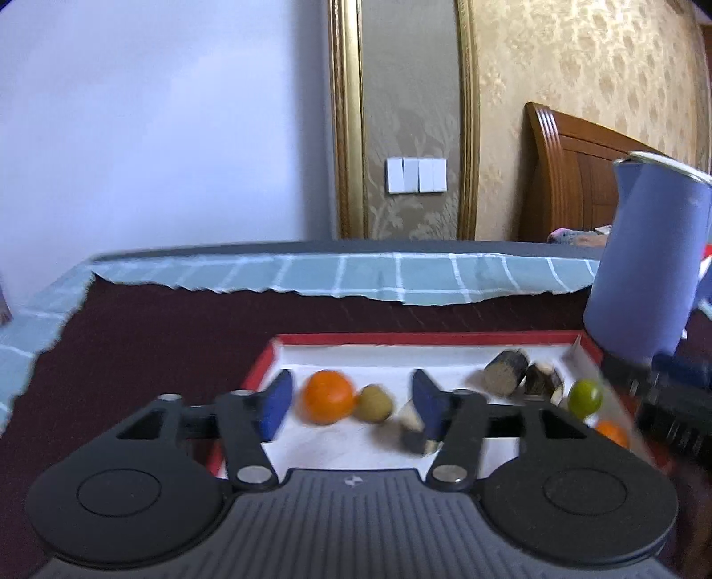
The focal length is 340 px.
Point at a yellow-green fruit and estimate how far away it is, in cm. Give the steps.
Pixel: (375, 403)
Edges: (371, 423), (380, 384)
Apparent span = sqrt((380 - 371)**2 + (423 - 384)**2) = 40 px
Real span ~ 3.1 cm
Depth = focal length * real span / apparent span = 340 * 3.1 / 40 = 26.4 cm
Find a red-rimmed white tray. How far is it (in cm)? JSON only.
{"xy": [401, 340], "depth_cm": 30.2}
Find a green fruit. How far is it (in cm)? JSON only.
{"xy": [585, 397], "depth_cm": 21.9}
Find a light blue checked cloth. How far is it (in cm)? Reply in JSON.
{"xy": [356, 276], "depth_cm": 49.5}
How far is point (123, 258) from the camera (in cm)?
63.0
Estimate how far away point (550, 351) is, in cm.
29.5
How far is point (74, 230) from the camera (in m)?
0.736
